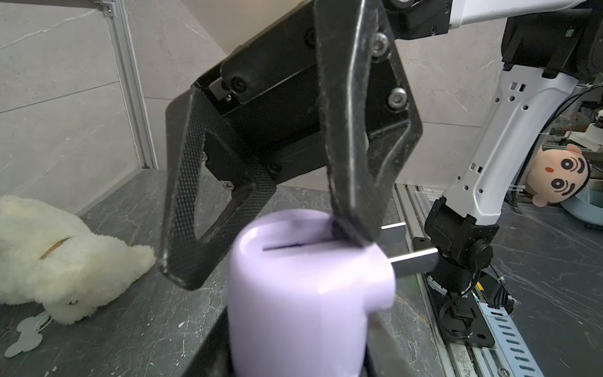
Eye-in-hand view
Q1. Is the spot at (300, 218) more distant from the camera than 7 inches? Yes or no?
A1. No

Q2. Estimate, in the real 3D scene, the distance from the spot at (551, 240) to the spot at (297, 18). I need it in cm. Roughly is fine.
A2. 77 centimetres

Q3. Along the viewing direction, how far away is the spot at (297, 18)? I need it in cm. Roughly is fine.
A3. 10 centimetres

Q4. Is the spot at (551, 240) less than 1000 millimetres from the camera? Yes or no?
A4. Yes

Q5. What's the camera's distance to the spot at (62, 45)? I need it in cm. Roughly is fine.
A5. 53 centimetres

